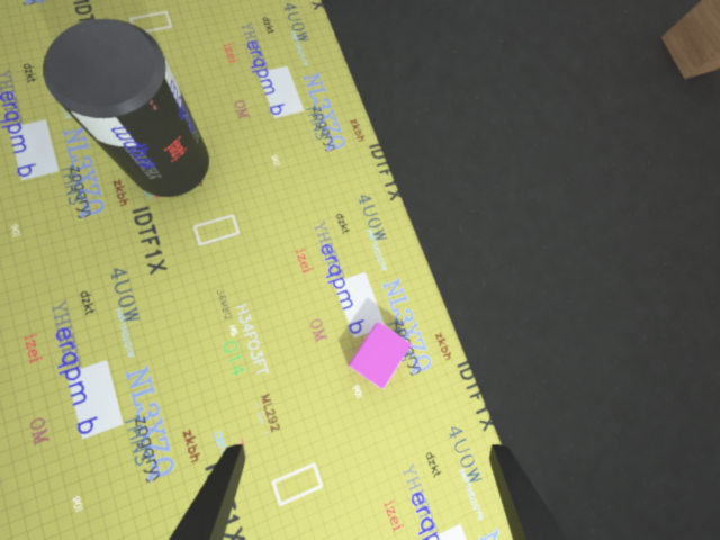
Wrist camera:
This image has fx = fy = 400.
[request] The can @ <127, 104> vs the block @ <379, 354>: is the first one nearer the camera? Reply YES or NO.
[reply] YES
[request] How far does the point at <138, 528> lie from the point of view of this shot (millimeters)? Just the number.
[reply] 287
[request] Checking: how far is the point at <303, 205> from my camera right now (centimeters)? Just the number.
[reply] 35.6
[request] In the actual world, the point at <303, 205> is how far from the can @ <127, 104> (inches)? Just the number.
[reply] 6.1
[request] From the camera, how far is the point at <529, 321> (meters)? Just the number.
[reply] 1.327
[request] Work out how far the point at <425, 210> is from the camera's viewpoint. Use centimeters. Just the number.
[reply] 136.6
